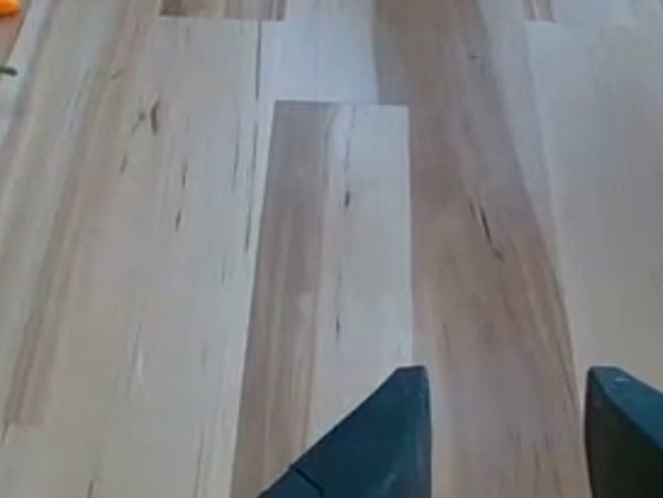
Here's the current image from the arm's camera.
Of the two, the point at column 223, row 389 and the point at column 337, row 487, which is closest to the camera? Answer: Looks like the point at column 337, row 487.
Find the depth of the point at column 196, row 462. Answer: The point at column 196, row 462 sits about 7.7in away.
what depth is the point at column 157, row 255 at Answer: Its depth is about 9.1in.
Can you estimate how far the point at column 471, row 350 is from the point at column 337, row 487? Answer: 5.8in or so.
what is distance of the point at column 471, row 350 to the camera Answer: The camera is 8.3in from the point at column 471, row 350.
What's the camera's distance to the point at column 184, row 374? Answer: Looks like 8.3in.
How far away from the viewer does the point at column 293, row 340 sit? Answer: Around 8.5in.
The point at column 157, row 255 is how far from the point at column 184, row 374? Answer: Best guess: 1.5in.
